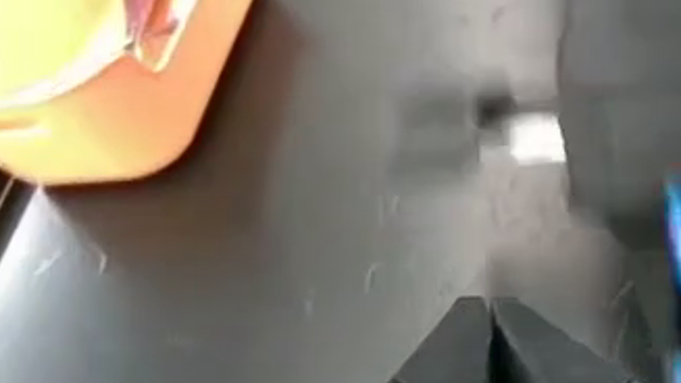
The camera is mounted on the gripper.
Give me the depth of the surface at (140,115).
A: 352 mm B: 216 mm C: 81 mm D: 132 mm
A
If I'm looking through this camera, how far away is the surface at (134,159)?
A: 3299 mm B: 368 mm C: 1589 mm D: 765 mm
B
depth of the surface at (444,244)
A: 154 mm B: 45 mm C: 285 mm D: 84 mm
C
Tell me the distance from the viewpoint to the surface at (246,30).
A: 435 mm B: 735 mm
A
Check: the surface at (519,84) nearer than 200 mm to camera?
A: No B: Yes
A
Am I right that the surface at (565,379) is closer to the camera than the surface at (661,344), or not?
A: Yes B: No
A
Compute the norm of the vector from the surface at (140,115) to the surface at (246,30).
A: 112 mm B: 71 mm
A
